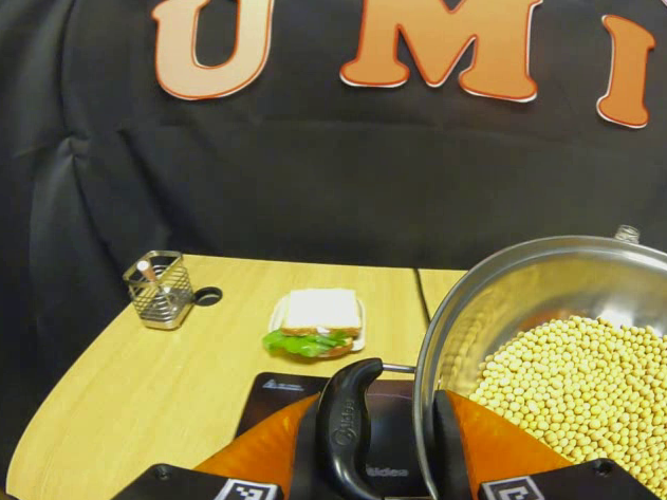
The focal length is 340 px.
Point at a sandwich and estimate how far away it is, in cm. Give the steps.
Pixel: (320, 318)
Edges: (279, 323), (362, 323)
Size in pixels = 362 - 279 = 83 px
Physical size ≈ 11.0 cm
Distance = focal length × physical size / size in pixels = 340 × 11.0 / 83 = 45.1 cm
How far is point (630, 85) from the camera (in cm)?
48.2
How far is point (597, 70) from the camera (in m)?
0.481
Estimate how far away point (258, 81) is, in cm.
53.1
